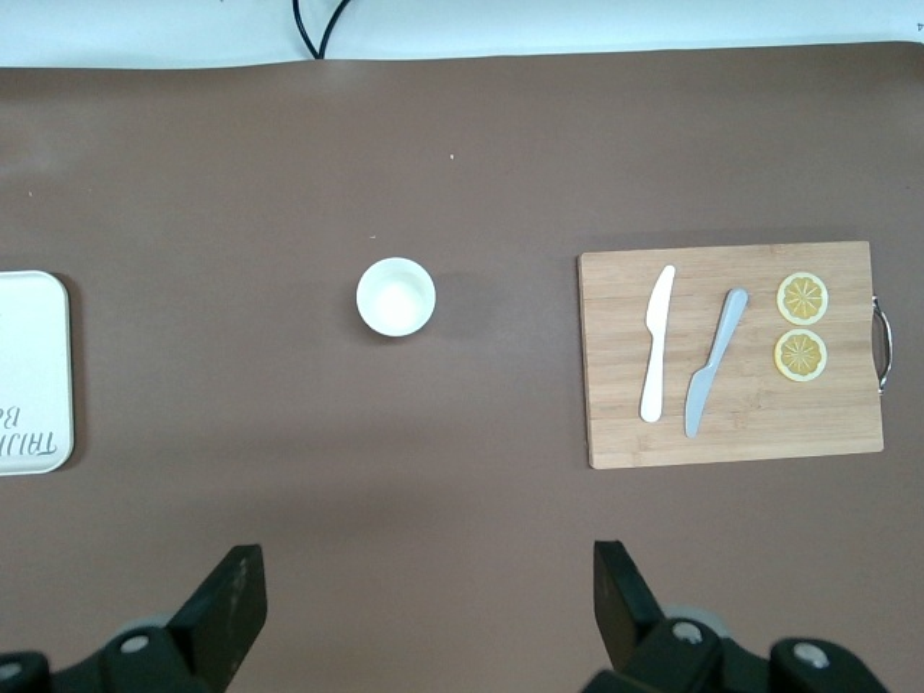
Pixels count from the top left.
1. Would it be wrong to call the wooden board at (761, 415) the larger one compared with the white cup?
[A] no
[B] yes
[A] no
2. If you moved each item into the custom-cut foam slot meant for the other, which would drop in easily, the wooden board at (761, 415) or the white cup?
[A] the white cup
[B] the wooden board
[A] the white cup
3. Suppose two grippers wait at opposite side edges of the image. Which one, left or right, has the shorter reach to the wooden board at (761, 415)?
[A] left
[B] right
[B] right
